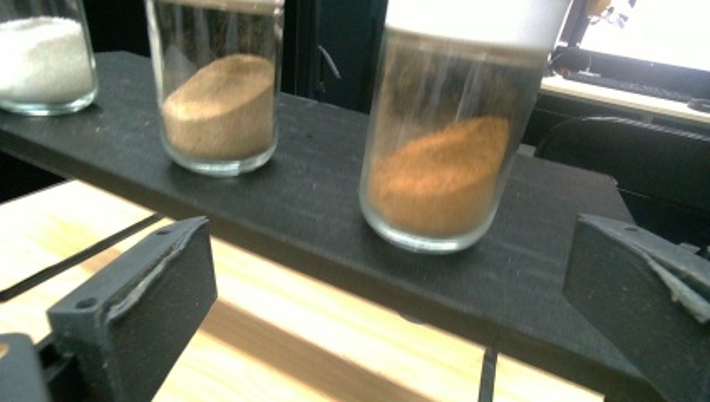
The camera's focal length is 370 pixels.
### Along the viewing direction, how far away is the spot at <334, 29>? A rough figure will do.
186 cm

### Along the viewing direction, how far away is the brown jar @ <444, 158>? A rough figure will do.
15 cm

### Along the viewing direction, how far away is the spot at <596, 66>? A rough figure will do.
150 cm

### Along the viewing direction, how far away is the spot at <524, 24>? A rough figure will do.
13 cm

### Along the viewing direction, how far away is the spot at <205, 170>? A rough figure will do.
19 cm

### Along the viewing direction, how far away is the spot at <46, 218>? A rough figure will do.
39 cm

